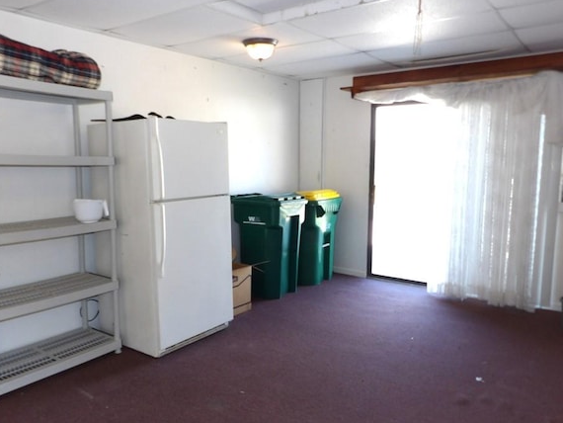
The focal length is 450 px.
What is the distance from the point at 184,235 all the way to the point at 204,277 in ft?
1.33

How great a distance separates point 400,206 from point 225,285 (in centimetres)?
292

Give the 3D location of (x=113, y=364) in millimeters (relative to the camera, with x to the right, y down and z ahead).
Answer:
(-1177, 1067, 3156)

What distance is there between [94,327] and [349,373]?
2005 millimetres

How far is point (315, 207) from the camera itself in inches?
192

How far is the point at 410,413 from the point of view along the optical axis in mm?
2581

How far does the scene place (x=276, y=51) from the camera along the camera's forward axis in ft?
13.3

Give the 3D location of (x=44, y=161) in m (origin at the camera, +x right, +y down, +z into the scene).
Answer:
(-1.43, -0.30, 2.74)

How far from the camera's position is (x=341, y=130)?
539 centimetres

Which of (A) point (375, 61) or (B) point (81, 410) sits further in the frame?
(A) point (375, 61)

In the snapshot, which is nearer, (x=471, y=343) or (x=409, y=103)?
(x=471, y=343)

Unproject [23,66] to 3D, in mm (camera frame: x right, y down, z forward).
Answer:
(-1515, -848, 2672)

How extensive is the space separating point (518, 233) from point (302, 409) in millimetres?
2733

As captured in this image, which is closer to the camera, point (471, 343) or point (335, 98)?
point (471, 343)

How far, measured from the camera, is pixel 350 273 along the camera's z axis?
18.1ft

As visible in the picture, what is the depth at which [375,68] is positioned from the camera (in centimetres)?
485

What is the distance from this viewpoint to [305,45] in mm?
3855

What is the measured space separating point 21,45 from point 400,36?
2638mm

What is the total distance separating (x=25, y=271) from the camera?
3123 mm

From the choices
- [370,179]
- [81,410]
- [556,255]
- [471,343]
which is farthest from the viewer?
[370,179]

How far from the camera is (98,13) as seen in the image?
9.88 ft

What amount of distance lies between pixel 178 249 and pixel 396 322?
6.56ft

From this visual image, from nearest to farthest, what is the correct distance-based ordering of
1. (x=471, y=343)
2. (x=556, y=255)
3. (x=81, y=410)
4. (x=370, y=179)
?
(x=81, y=410)
(x=471, y=343)
(x=556, y=255)
(x=370, y=179)
